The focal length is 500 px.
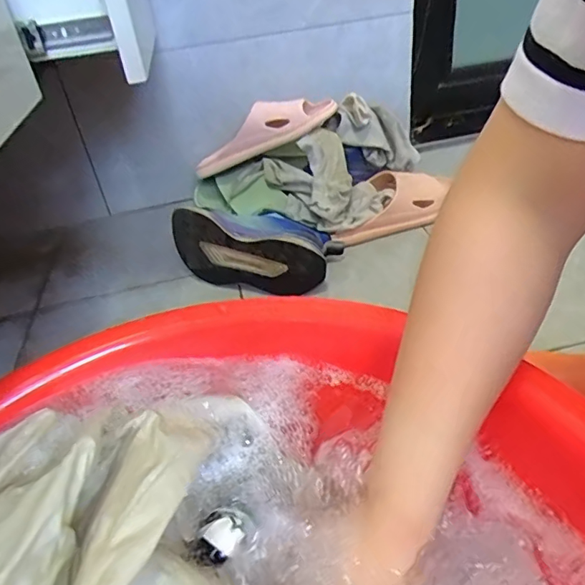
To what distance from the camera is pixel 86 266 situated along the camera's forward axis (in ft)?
2.81

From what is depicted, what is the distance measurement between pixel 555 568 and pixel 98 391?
12.94 inches

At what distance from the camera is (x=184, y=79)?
0.82 meters

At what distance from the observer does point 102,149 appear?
2.560ft

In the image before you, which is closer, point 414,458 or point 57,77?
point 414,458

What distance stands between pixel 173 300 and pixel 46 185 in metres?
0.32

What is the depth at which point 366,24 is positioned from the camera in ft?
2.85

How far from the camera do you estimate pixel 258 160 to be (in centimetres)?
83.8

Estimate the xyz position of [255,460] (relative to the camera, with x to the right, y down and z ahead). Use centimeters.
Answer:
(-2.6, 11.9, 35.4)

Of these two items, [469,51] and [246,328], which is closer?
[246,328]

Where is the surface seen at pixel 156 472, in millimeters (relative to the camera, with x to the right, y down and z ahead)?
(-83, 109, 306)

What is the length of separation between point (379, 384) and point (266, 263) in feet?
1.03

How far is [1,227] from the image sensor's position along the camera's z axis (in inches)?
34.25

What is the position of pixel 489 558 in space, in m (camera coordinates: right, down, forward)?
(0.115, 0.154, 0.291)

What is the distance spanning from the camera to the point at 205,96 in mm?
885

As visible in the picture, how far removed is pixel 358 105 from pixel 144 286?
436 mm

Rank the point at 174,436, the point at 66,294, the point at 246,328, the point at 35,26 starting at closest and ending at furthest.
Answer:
the point at 174,436
the point at 246,328
the point at 35,26
the point at 66,294

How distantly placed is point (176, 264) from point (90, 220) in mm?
269

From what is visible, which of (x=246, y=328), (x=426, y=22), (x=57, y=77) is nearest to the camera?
(x=246, y=328)

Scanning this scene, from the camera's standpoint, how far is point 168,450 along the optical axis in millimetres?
322

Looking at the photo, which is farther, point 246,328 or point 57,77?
point 57,77

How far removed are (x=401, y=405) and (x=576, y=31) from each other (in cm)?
20.7

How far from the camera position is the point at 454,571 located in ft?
0.95
